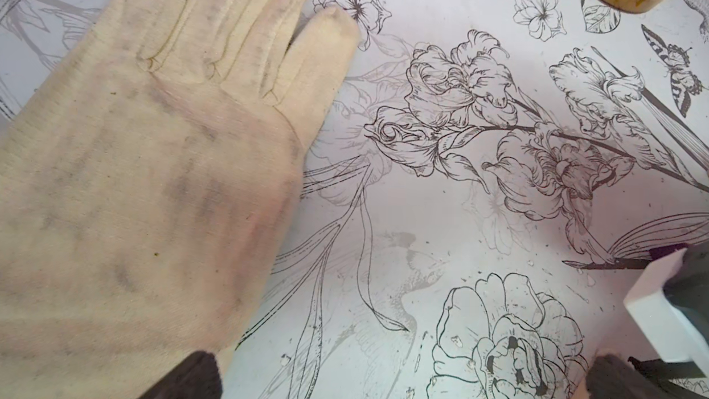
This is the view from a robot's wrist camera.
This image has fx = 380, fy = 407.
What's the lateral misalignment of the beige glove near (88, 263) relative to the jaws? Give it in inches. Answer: Should be 5.6 inches left.
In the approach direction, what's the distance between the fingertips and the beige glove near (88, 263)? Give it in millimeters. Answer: About 72 millimeters, forward only.
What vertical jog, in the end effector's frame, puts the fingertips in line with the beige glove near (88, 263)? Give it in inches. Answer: The gripper should go 1.1 inches down.
